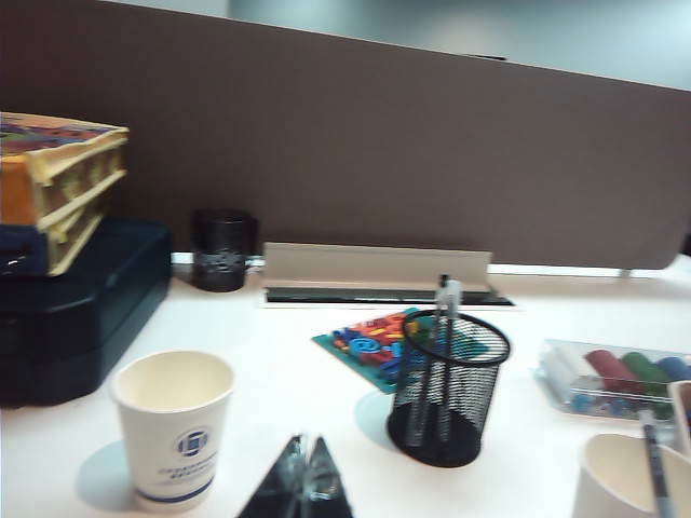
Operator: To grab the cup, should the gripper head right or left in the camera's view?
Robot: left
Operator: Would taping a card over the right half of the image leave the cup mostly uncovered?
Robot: yes
